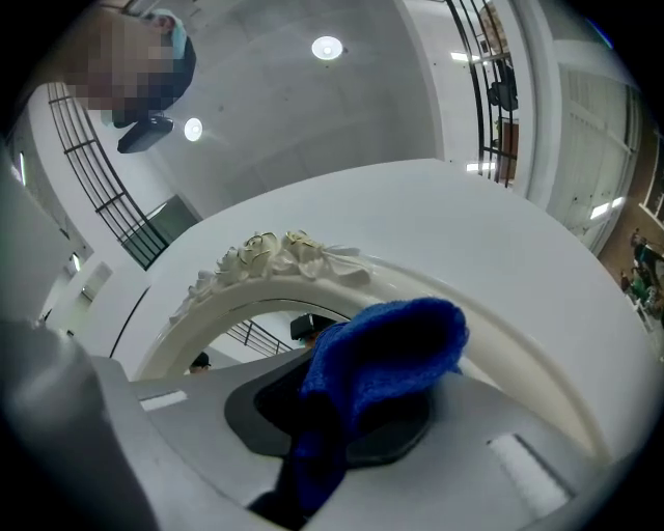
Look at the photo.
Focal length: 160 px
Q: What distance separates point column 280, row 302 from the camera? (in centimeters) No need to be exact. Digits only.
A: 17
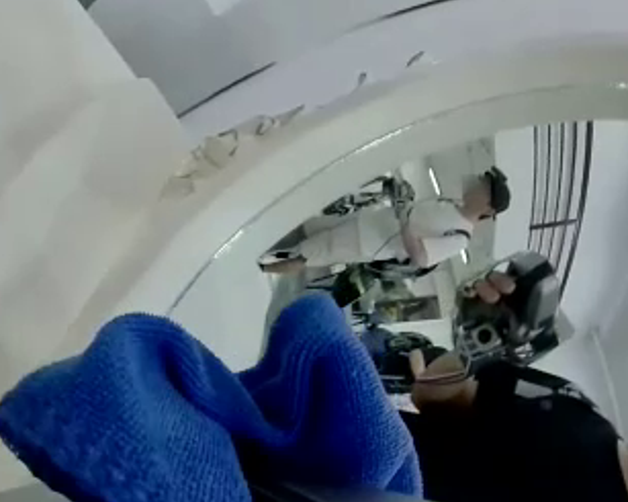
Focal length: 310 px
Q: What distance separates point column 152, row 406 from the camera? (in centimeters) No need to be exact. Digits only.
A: 5
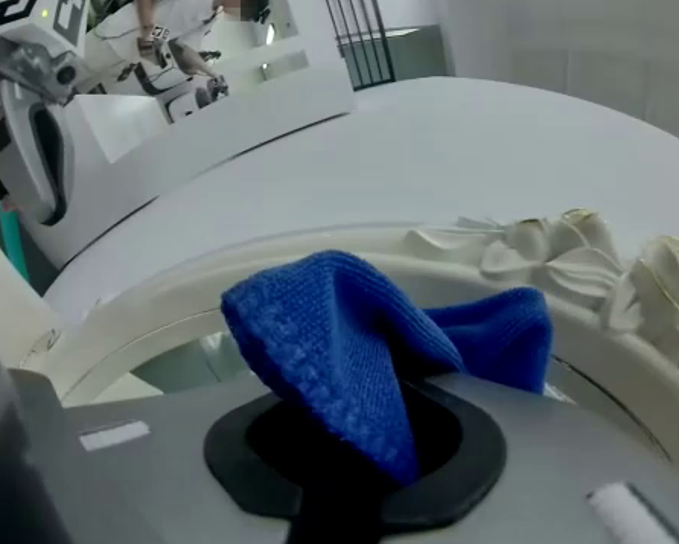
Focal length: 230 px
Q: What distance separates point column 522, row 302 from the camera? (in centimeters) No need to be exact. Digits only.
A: 7
